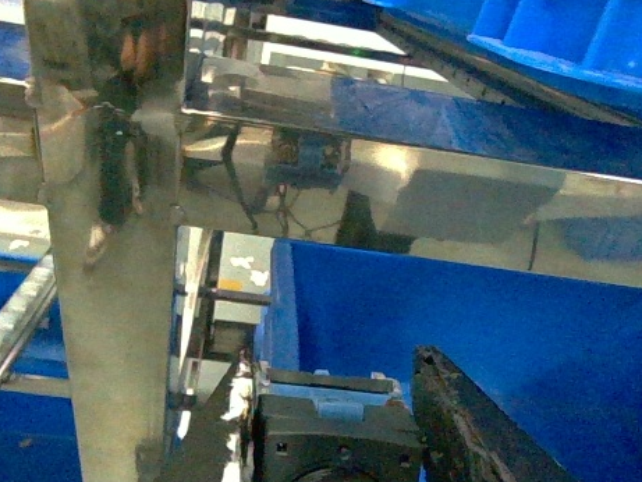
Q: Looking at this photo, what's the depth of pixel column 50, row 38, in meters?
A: Approx. 0.128 meters
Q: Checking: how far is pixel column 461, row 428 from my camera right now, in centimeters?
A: Approx. 7.8 centimeters
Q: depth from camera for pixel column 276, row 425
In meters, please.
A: Approx. 0.080 meters
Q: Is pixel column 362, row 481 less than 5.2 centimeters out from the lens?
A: Nope
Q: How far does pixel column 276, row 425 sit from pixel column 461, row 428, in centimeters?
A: Approx. 2.6 centimeters
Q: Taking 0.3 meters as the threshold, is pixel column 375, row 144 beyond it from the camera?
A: Nope
